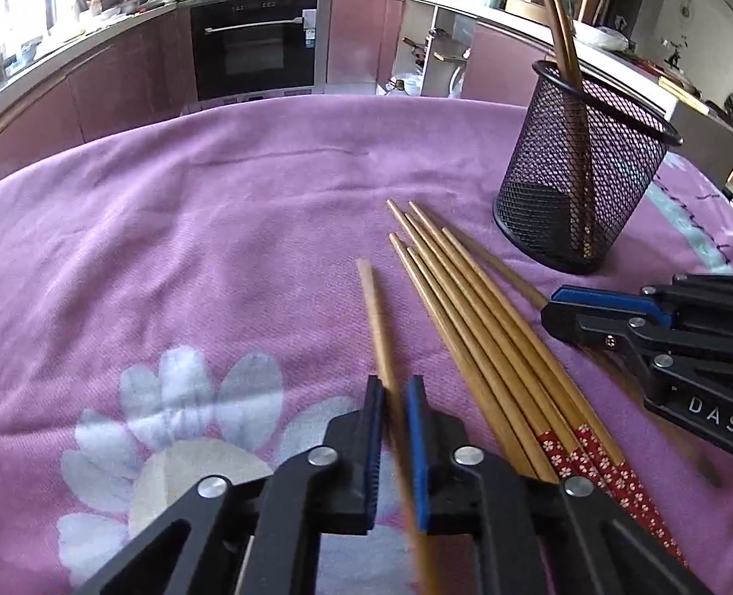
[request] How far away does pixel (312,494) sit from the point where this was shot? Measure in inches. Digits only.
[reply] 3
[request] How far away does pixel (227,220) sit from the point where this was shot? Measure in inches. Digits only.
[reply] 7
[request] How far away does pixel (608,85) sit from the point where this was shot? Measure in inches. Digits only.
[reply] 6
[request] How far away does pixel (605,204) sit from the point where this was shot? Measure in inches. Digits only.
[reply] 6
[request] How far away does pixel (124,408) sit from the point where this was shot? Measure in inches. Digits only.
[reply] 4
